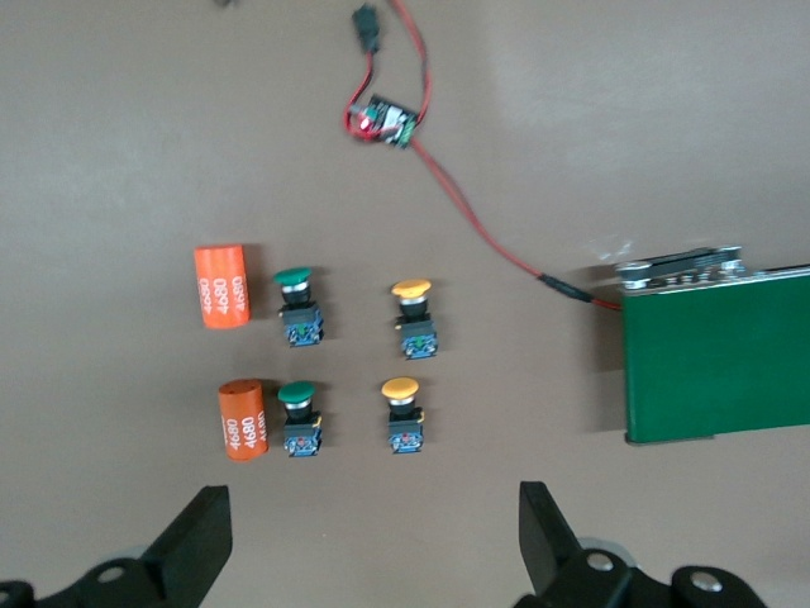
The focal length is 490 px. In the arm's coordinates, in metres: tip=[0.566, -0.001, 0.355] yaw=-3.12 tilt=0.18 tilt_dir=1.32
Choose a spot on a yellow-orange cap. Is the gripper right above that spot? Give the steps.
Yellow-orange cap: pixel (414, 288)
Where the gripper would land: (414, 284)
Offset right in the picture ~ 0.000 m
Offset up in the picture ~ -0.003 m
Picture right, in the arm's axes = (cos(yaw), sin(yaw)) = (cos(-3.12), sin(-3.12)) = (-1.000, -0.022)
Picture up, in the arm's axes = (-sin(yaw), cos(yaw)) = (0.022, -1.000)
Move = offset right * picture right + offset up * picture up = 0.000 * (-1.000, -0.022) + (-0.003) * (0.022, -1.000) = (0.000, 0.003) m
New position = tip + move = (0.566, -0.001) + (0.000, 0.003) = (0.566, 0.002) m
Distance to move = sqrt(0.000**2 + 0.003**2) = 0.003 m
Lined up (within 0.02 m)? 0.003 < 0.02, so yes
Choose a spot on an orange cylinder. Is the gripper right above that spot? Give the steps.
Orange cylinder: pixel (220, 262)
Where the gripper would land: (414, 284)
Offset right in the picture ~ -0.190 m
Offset up in the picture ~ 0.027 m
Picture right, in the arm's axes = (cos(yaw), sin(yaw)) = (cos(-3.12), sin(-3.12)) = (-1.000, -0.022)
Picture up, in the arm's axes = (-sin(yaw), cos(yaw)) = (0.022, -1.000)
Move = offset right * picture right + offset up * picture up = -0.190 * (-1.000, -0.022) + 0.027 * (0.022, -1.000) = (0.191, -0.023) m
New position = tip + move = (0.566, -0.001) + (0.191, -0.023) = (0.757, -0.024) m
Distance to move = sqrt(0.191**2 + (-0.023)**2) = 0.192 m
Lined up (within 0.02 m)? 0.192 >= 0.02, so no
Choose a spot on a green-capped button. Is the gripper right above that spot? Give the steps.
Green-capped button: pixel (294, 393)
Where the gripper would land: (414, 284)
Offset right in the picture ~ -0.133 m
Offset up in the picture ~ -0.118 m
Picture right, in the arm's axes = (cos(yaw), sin(yaw)) = (cos(-3.12), sin(-3.12)) = (-1.000, -0.022)
Picture up, in the arm's axes = (-sin(yaw), cos(yaw)) = (0.022, -1.000)
Move = offset right * picture right + offset up * picture up = -0.133 * (-1.000, -0.022) + (-0.118) * (0.022, -1.000) = (0.130, 0.121) m
New position = tip + move = (0.566, -0.001) + (0.130, 0.121) = (0.696, 0.120) m
Distance to move = sqrt(0.130**2 + 0.121**2) = 0.178 m
Lined up (within 0.02 m)? 0.178 >= 0.02, so no
